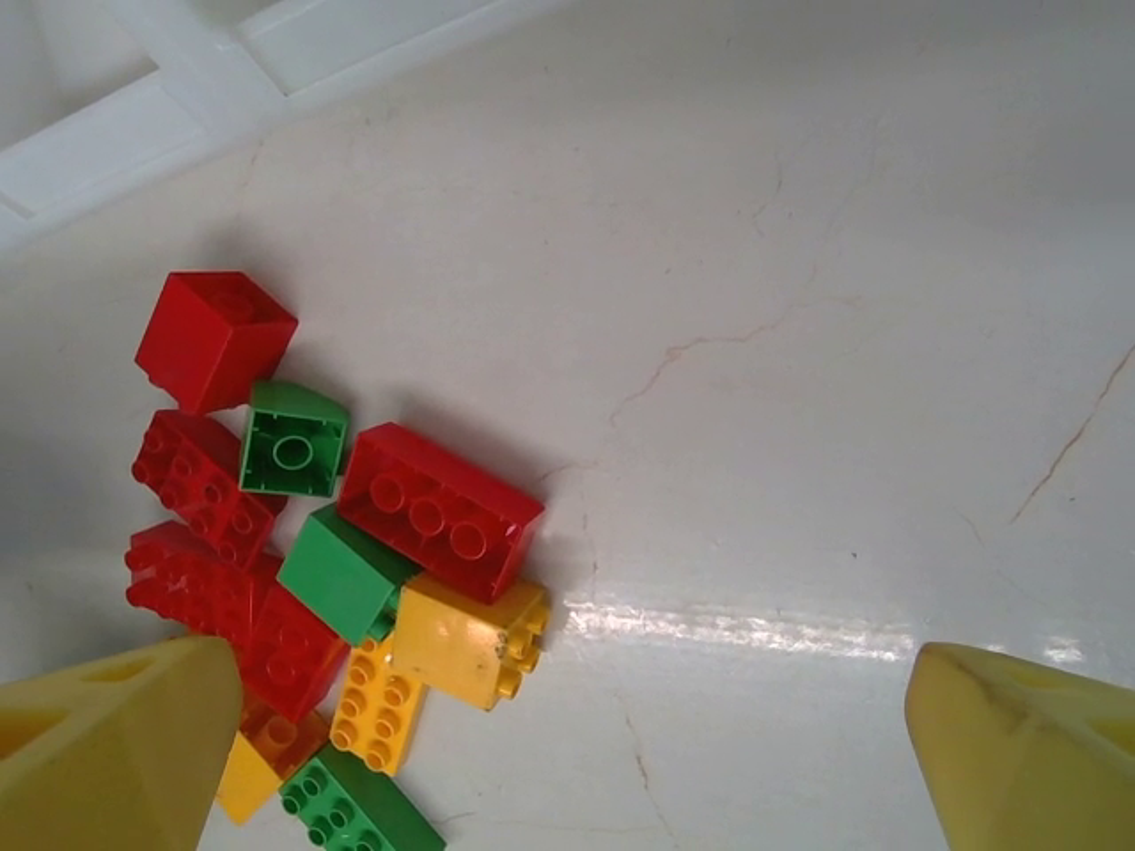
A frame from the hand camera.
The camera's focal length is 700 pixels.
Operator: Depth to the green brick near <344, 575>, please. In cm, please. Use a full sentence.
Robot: Relative to the camera, the green brick near <344, 575> sits at a depth of 22.9 centimeters.
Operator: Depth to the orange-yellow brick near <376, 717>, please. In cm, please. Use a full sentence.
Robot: Relative to the camera, the orange-yellow brick near <376, 717> sits at a depth of 26.5 centimeters.
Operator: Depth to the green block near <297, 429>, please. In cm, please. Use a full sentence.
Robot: Relative to the camera, the green block near <297, 429> sits at a depth of 24.0 centimeters.
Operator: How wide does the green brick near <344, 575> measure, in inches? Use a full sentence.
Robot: Measured across, the green brick near <344, 575> comes to 1.6 inches.
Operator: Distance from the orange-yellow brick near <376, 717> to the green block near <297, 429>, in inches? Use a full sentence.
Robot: The real-world distance between the green block near <297, 429> and the orange-yellow brick near <376, 717> is approximately 4.5 inches.
